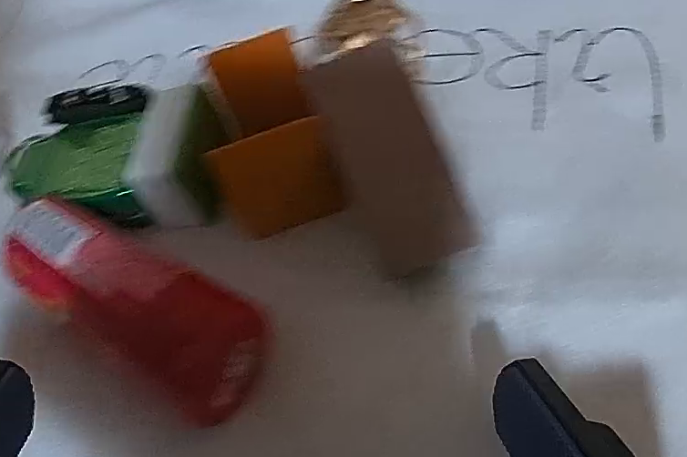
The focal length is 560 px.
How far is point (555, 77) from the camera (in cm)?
17.0
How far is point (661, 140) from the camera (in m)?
0.14
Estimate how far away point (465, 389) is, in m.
0.12
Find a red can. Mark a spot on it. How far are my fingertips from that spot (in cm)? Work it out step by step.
Where the fingertips would meet: pixel (270, 358), depth ≈ 12.9 cm
Red can: pixel (137, 299), depth ≈ 13.1 cm
Forward = object depth − fingertip depth = 13.1 − 12.9 = 0.2 cm
Right of the fingertips ≈ -3.2 cm
Down from the fingertips ≈ -1.3 cm
Total distance = √(forward² + right² + down²) = √(0.2² + (-3.2)² + (-1.3)²) = 3.5 cm
